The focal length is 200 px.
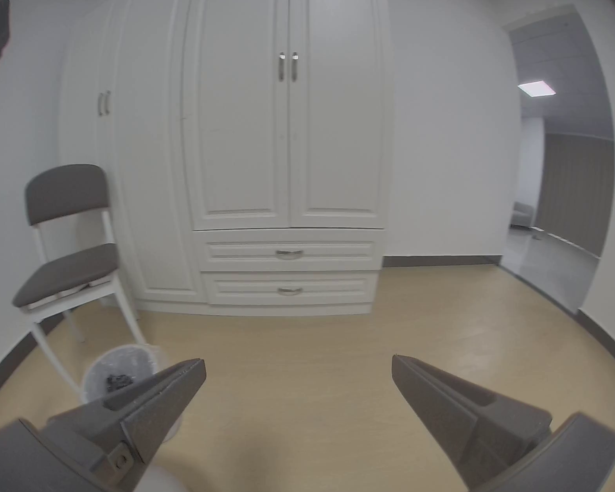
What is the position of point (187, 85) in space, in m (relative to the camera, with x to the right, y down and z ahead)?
(-0.429, -0.602, 0.563)

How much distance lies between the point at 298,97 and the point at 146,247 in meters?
0.881

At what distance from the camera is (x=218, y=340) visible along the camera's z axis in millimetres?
773

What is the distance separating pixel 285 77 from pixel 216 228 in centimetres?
62.0

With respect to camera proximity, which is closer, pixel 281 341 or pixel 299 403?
pixel 299 403

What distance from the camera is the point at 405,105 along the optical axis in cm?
111.1

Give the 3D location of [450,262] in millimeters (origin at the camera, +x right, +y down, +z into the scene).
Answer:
(1249, 127, 1563)

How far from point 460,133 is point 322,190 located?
131.0 centimetres

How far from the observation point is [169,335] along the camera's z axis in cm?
75.8

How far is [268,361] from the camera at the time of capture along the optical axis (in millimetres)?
691

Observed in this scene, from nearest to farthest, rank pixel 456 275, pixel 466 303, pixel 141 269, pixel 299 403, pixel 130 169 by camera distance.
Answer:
pixel 299 403
pixel 130 169
pixel 141 269
pixel 466 303
pixel 456 275

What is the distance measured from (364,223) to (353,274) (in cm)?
22.7

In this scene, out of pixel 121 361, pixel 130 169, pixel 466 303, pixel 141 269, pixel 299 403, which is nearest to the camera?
pixel 121 361

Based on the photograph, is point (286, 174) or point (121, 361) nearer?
point (121, 361)

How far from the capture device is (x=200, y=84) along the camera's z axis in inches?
22.42

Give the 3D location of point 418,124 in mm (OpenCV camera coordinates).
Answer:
(746, -815, 1159)

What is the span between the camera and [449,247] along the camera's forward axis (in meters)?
1.510

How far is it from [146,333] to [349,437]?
95.3 cm

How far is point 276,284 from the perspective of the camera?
0.871 m

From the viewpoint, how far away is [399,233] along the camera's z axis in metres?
1.429

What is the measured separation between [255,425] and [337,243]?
2.297ft

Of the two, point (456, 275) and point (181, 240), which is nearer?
point (181, 240)

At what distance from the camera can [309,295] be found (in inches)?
35.52
